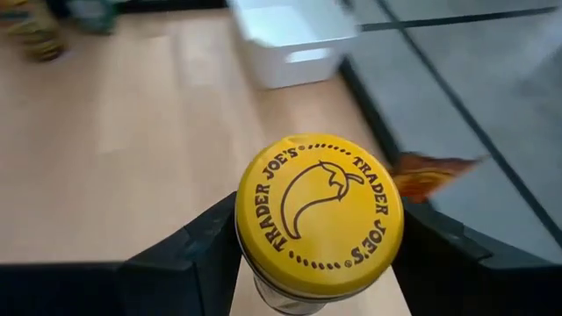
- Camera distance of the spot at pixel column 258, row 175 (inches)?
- Somewhere near 3.2 inches.
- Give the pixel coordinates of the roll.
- I can't see the roll here.
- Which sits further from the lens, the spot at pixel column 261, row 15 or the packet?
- The spot at pixel column 261, row 15 lies farther out.
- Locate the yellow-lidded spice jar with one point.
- column 320, row 215
